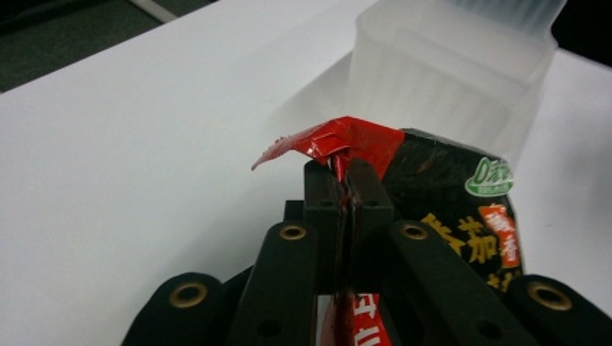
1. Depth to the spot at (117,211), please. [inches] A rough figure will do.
9 inches
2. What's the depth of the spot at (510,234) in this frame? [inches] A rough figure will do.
5 inches
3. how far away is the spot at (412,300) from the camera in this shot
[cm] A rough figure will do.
6 centimetres
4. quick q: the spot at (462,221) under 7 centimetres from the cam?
no
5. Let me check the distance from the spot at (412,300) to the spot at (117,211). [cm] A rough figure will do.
22 centimetres
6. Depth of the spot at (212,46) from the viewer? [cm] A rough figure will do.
35 centimetres
